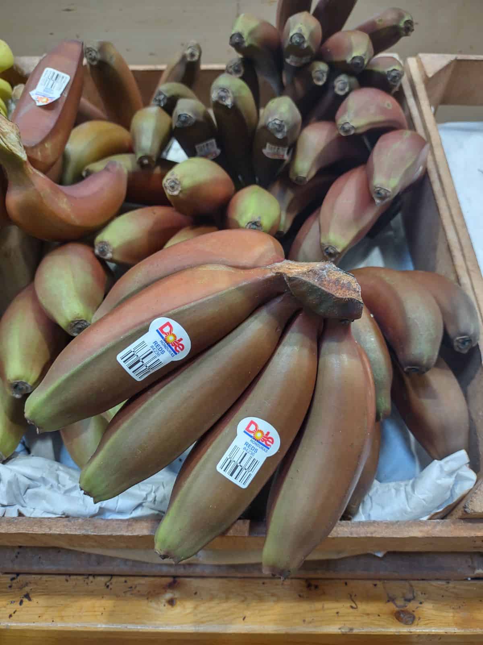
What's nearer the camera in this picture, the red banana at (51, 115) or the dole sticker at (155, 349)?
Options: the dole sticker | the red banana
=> the dole sticker
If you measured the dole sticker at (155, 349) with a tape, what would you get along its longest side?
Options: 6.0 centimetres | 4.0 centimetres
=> 4.0 centimetres
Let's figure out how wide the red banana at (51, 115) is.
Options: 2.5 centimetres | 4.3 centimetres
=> 4.3 centimetres
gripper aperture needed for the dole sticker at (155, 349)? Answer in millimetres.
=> 21 millimetres
